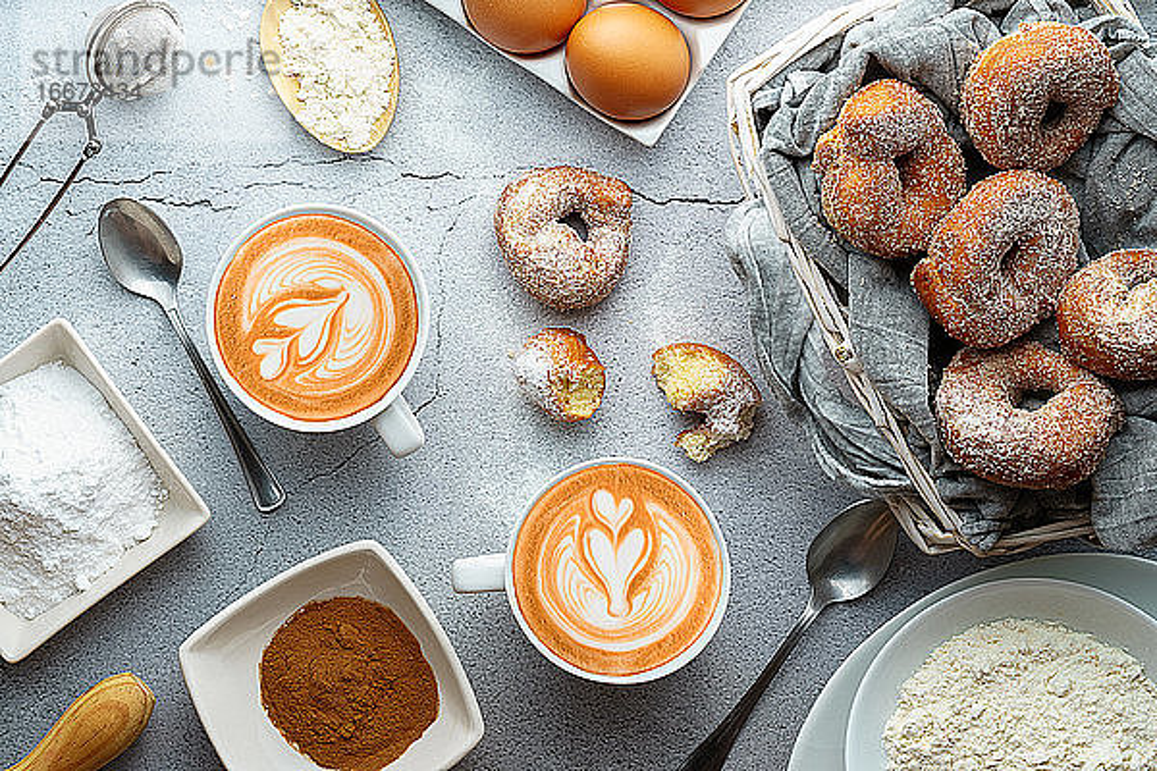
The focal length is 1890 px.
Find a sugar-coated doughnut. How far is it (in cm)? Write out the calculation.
Pixel: (1019, 426)
Edge pixels: (936, 396), (1111, 436)
Size in the image = sqrt((1111 - 936)^2 + (436 - 396)^2) = 180 px
Actual size: about 6.9 cm
Distance from the camera = focal length * actual size / size in the image = 1890 * 6.9 / 180 = 72.5 cm
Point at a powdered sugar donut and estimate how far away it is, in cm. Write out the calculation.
Pixel: (887, 170)
Edge pixels: (887, 257), (889, 81)
Size in the image = sqrt((889 - 887)^2 + (257 - 81)^2) = 176 px
Actual size: about 6.7 cm
Distance from the camera = focal length * actual size / size in the image = 1890 * 6.7 / 176 = 71.9 cm
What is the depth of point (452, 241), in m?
0.85
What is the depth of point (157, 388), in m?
0.84
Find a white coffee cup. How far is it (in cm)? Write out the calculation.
Pixel: (506, 579)
Edge pixels: (454, 569), (729, 590)
Size in the image = sqrt((729 - 454)^2 + (590 - 569)^2) = 276 px
Actual size: about 11.7 cm
Distance from the camera = focal length * actual size / size in the image = 1890 * 11.7 / 276 = 80.1 cm
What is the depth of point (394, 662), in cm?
81.5
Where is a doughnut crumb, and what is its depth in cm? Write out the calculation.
Pixel: (706, 396)
Edge pixels: (675, 344), (735, 442)
Size in the image = sqrt((735 - 675)^2 + (442 - 344)^2) = 115 px
Actual size: about 5.1 cm
Distance from the camera = focal length * actual size / size in the image = 1890 * 5.1 / 115 = 83.8 cm
